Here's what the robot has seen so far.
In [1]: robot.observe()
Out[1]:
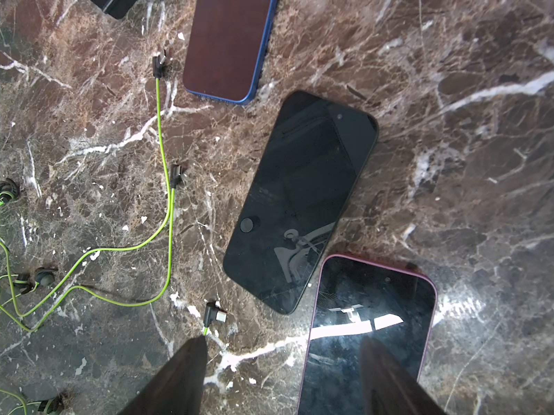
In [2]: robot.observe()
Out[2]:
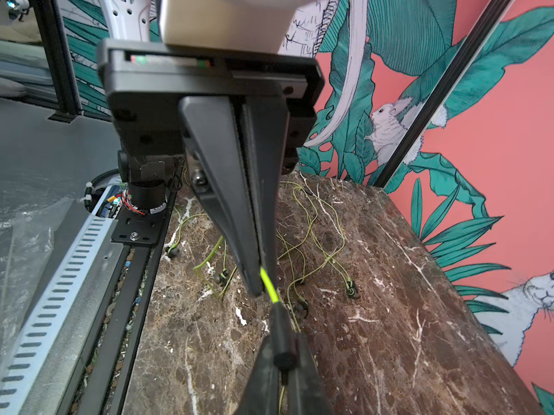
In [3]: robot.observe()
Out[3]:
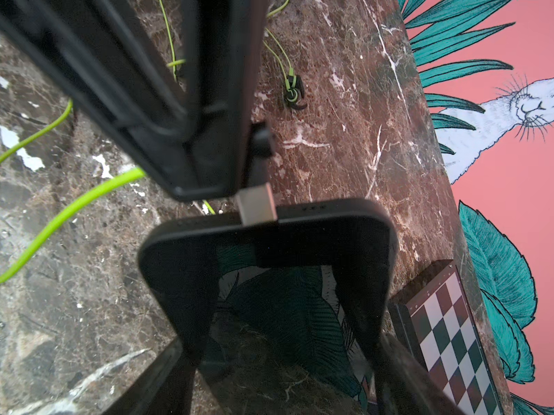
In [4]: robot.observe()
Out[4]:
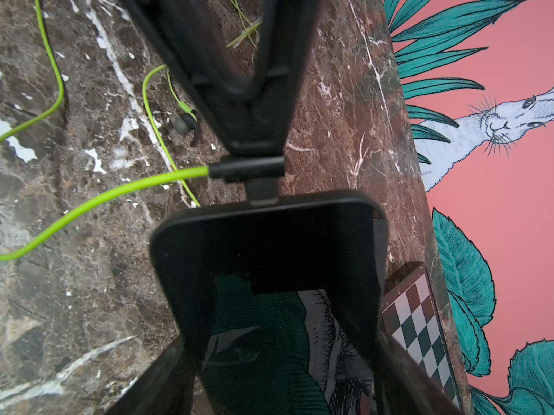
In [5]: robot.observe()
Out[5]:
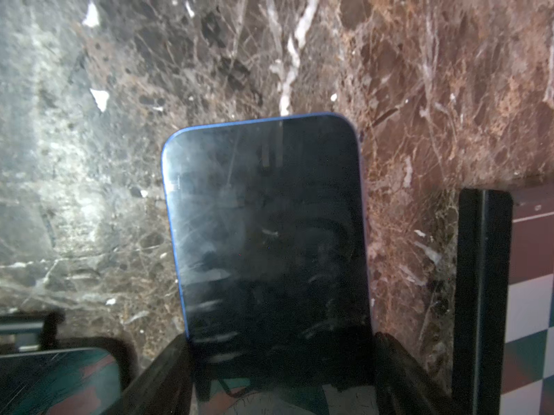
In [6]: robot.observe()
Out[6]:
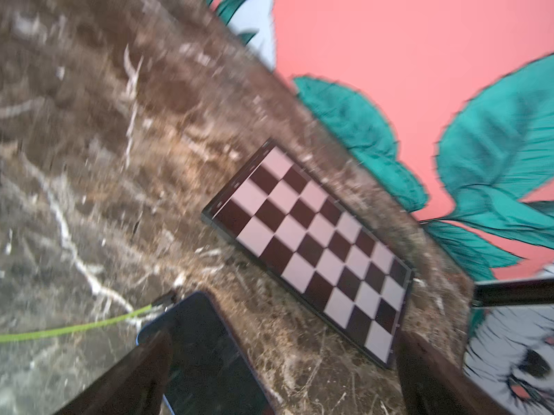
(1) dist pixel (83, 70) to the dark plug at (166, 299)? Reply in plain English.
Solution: In the real scene, pixel (83, 70) and the dark plug at (166, 299) are separated by 0.272 m, point to point.
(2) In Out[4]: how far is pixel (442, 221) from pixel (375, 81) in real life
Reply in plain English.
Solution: Between pixel (375, 81) and pixel (442, 221), the distance is 0.306 m.
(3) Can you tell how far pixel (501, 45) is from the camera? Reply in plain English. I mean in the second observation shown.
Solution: The depth of pixel (501, 45) is 0.605 m.
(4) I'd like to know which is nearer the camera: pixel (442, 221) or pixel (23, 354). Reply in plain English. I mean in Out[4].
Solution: Of pixel (442, 221) and pixel (23, 354), the camera is closer to pixel (23, 354).
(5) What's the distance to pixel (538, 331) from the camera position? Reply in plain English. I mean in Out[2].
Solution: The estimated depth of pixel (538, 331) from the camera is 0.468 m.
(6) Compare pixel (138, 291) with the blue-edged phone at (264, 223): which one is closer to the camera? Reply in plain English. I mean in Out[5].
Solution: Of pixel (138, 291) and the blue-edged phone at (264, 223), nearest the camera position is the blue-edged phone at (264, 223).
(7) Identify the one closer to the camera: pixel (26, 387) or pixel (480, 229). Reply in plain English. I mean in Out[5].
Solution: Of pixel (26, 387) and pixel (480, 229), the camera is closer to pixel (26, 387).
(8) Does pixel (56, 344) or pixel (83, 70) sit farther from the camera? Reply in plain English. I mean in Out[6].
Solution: Between pixel (56, 344) and pixel (83, 70), the greater distance from the camera belongs to pixel (83, 70).
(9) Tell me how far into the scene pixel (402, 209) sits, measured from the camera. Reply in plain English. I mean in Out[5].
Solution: The estimated depth of pixel (402, 209) from the camera is 0.133 m.
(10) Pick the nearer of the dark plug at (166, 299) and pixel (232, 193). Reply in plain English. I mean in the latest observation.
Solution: For the dark plug at (166, 299) versus pixel (232, 193), closer to the camera is the dark plug at (166, 299).
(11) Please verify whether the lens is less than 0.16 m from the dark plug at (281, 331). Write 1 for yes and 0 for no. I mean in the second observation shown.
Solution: 1
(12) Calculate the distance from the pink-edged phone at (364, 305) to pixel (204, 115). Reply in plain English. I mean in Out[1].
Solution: The distance of the pink-edged phone at (364, 305) from pixel (204, 115) is about 0.192 m.
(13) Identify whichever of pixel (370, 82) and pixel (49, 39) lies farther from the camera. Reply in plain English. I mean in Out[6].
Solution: In terms of distance to the camera, between pixel (370, 82) and pixel (49, 39) the larger belongs to pixel (370, 82).
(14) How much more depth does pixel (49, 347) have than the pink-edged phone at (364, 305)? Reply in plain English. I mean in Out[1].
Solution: The depth of pixel (49, 347) exceeds that of the pink-edged phone at (364, 305) by 0.149 m.
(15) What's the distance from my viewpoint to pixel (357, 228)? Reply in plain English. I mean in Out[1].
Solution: The image puts pixel (357, 228) at a depth of 0.163 m.
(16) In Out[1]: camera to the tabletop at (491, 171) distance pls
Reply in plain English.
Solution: The estimated depth of the tabletop at (491, 171) from the camera is 0.135 m.
